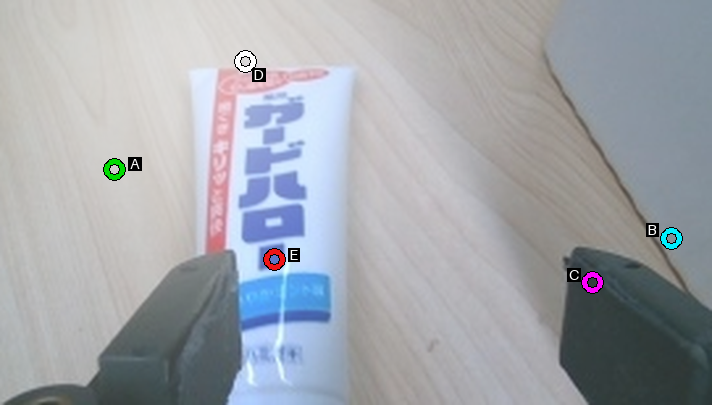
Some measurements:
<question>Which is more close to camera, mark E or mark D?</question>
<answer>mark E</answer>
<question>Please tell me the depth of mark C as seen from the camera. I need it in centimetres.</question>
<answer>8.8</answer>
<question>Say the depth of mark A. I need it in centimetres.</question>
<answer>20.2</answer>
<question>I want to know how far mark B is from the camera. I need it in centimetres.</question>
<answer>18.8</answer>
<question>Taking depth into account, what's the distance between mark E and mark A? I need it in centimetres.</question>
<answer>8.5</answer>
